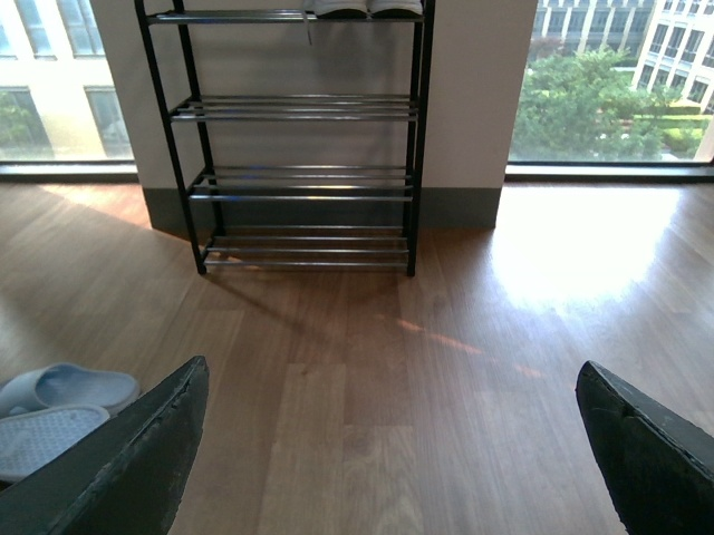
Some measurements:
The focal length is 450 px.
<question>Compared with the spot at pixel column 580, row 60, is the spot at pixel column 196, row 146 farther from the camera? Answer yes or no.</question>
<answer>No</answer>
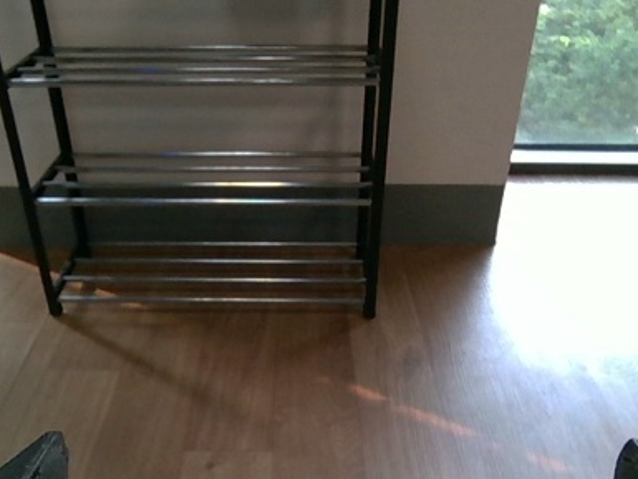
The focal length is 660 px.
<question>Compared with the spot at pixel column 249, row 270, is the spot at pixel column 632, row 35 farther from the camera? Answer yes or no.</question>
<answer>Yes</answer>
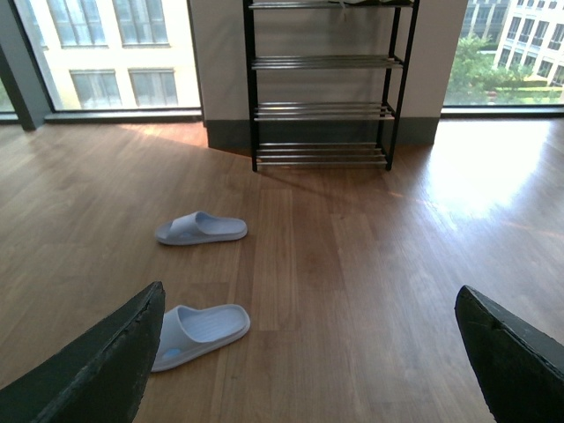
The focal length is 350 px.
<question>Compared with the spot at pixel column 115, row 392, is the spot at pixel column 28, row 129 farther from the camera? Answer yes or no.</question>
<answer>Yes</answer>
